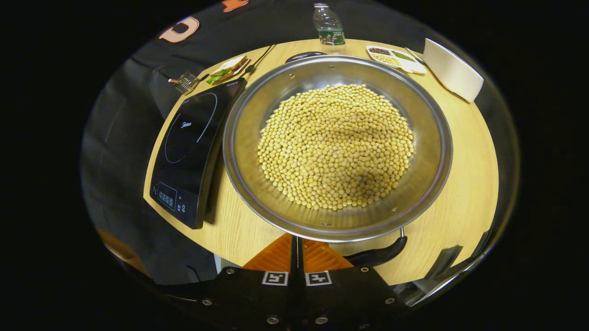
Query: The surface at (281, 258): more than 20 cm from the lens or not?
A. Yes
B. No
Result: B
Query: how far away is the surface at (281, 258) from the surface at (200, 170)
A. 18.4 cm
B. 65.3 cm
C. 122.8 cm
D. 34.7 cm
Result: A
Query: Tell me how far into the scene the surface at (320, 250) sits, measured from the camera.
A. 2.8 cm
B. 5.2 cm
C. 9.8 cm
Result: C
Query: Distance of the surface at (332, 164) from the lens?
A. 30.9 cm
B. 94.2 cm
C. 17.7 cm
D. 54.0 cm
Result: C
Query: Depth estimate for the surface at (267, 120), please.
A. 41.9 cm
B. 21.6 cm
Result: B
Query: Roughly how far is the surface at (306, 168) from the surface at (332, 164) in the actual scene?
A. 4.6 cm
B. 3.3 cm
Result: B
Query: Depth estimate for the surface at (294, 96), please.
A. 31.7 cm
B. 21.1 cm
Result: B
